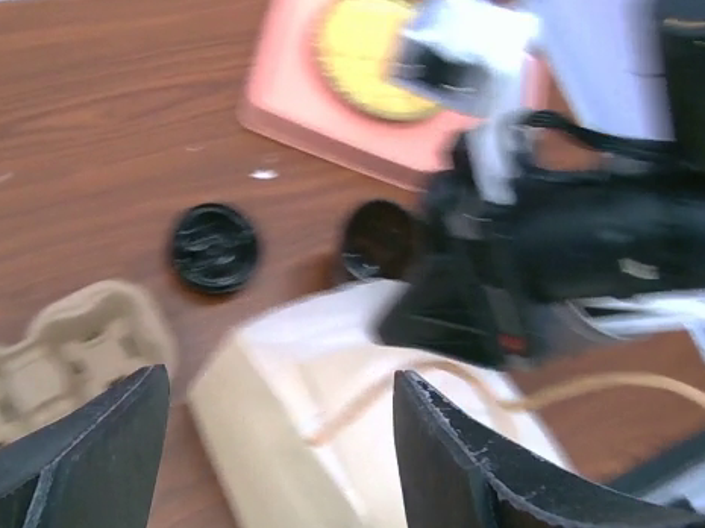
The lid @ (216, 249) measures 8.2 cm across.
The lid @ (216, 249) is at a depth of 58.1 cm.
